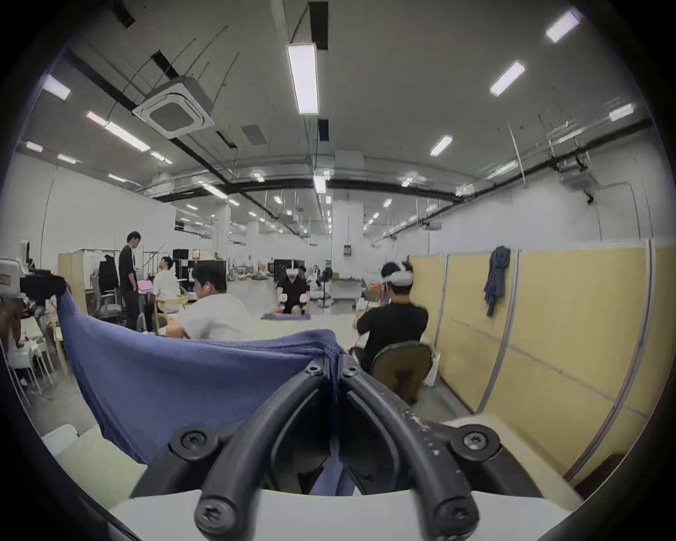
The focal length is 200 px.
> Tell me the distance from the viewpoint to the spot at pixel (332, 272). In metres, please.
The camera is 5.60 m from the spot at pixel (332, 272).
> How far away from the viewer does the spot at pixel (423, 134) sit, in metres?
Close to 4.72 m.
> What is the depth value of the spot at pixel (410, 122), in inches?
It's 169 in away.
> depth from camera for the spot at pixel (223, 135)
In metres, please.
Somewhere near 4.67 m.
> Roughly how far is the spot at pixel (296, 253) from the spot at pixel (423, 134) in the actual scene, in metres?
They're about 6.17 m apart.
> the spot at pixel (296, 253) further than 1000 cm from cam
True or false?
false
